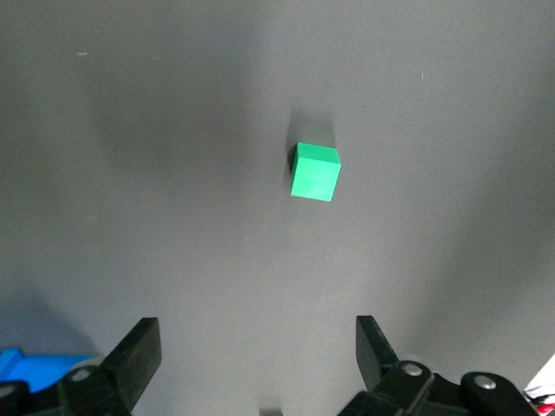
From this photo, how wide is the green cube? Approximately 37 millimeters
